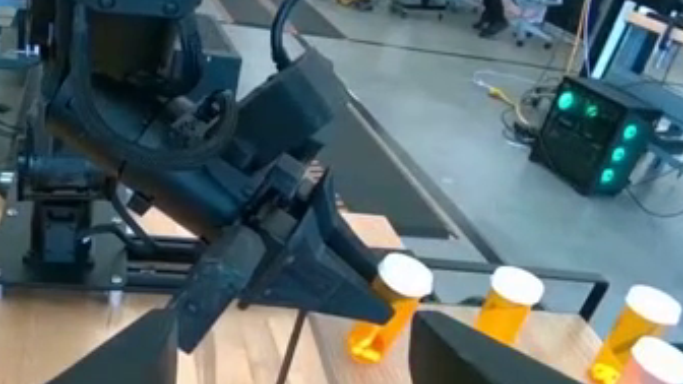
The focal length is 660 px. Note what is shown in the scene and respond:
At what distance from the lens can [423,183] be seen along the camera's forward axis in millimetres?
3335

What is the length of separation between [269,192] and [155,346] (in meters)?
0.240

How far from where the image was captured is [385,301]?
1.141 ft

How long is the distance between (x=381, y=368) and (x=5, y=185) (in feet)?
1.745

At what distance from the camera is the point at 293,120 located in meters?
0.315

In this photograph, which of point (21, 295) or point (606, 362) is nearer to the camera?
point (606, 362)

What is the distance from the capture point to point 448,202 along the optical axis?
125.81 inches

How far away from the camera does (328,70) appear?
0.331 meters

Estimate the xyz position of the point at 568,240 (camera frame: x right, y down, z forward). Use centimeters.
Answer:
(99.8, 22.6, 313.1)

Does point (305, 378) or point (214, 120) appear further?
point (305, 378)

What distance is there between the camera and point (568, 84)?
3.832 meters

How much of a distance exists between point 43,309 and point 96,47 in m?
0.353

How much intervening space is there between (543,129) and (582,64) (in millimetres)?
419

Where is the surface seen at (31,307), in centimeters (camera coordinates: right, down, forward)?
(-27.9, 10.4, 55.0)

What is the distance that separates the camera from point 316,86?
0.314 m

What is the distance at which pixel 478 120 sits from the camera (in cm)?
448.6

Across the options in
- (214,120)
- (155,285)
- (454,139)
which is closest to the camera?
(214,120)
